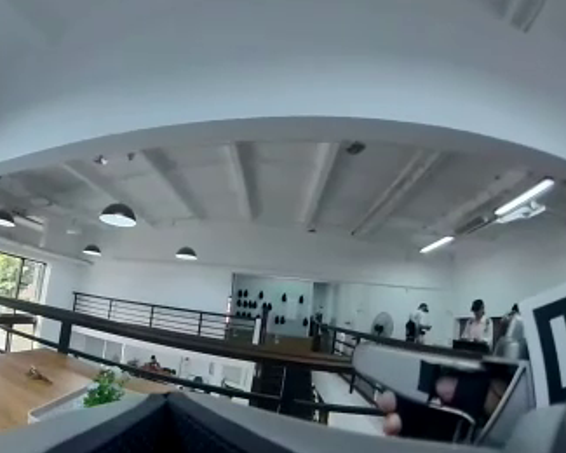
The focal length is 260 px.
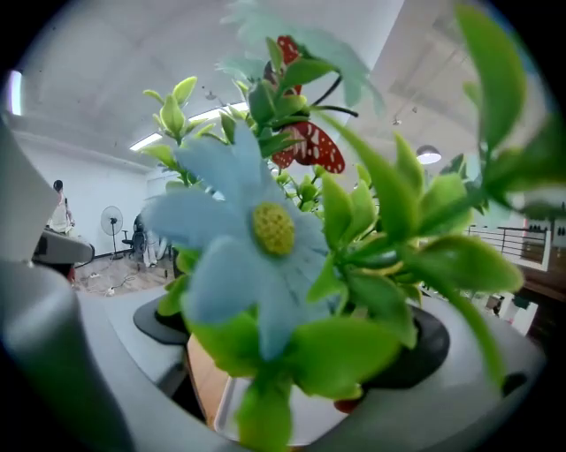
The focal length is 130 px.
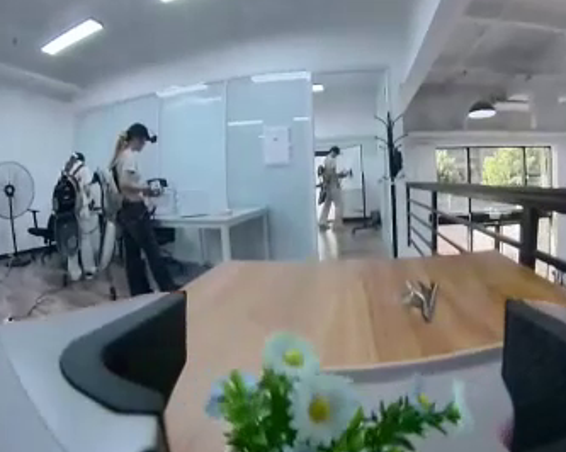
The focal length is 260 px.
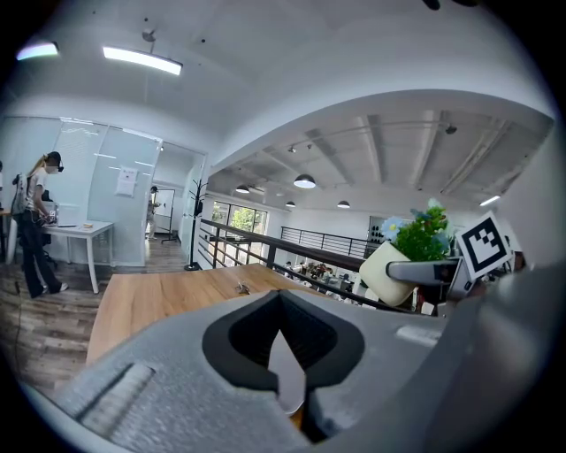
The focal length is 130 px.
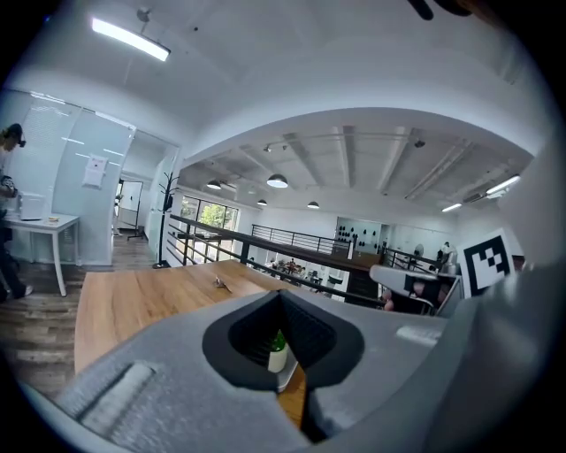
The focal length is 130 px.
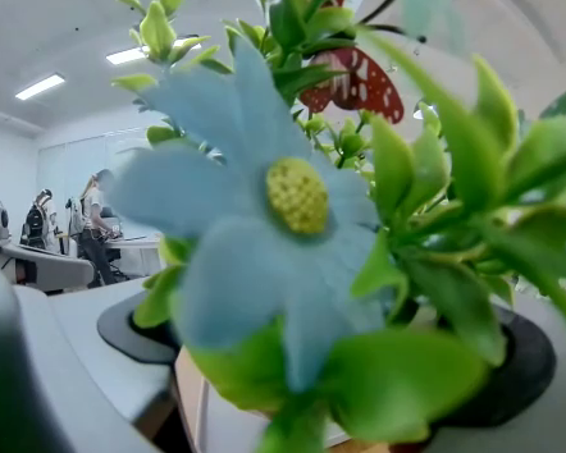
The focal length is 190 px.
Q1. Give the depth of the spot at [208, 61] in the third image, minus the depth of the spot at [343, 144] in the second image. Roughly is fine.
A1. 1.5 metres

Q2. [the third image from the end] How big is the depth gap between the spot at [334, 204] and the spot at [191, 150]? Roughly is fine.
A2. 4.2 metres

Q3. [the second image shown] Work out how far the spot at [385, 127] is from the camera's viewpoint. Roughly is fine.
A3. 2.4 metres

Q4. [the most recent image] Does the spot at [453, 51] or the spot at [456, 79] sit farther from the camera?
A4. the spot at [456, 79]

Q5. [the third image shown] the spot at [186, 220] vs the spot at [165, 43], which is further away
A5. the spot at [165, 43]

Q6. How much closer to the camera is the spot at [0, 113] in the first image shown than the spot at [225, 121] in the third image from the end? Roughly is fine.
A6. 0.9 metres

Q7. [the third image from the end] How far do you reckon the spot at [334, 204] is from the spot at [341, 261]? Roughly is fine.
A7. 6.2 metres

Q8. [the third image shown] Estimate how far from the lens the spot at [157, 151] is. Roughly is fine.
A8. 3.6 metres

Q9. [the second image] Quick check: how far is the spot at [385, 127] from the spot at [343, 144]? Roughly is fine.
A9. 2.3 metres

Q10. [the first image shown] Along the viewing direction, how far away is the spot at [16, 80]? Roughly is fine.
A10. 1.8 metres

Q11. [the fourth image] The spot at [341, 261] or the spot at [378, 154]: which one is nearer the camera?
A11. the spot at [341, 261]

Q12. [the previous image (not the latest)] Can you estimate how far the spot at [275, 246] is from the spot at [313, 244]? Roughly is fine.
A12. 6.1 metres

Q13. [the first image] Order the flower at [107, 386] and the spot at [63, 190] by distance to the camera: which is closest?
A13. the flower at [107, 386]

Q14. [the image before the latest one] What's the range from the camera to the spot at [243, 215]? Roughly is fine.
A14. 7.1 metres

